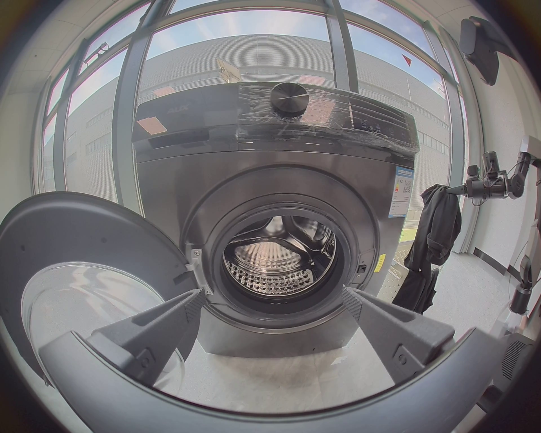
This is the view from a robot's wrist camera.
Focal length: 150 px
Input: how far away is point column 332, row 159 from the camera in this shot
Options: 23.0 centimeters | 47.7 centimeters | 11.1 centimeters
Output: 23.0 centimeters
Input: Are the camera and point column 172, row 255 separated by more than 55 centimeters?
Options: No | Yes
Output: No
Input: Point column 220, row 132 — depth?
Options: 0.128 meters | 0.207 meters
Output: 0.207 meters
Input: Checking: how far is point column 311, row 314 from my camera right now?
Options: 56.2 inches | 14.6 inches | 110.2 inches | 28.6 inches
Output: 14.6 inches
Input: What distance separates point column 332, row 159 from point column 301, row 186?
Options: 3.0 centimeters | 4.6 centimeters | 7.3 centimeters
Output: 7.3 centimeters
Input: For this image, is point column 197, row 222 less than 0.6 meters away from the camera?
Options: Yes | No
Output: Yes
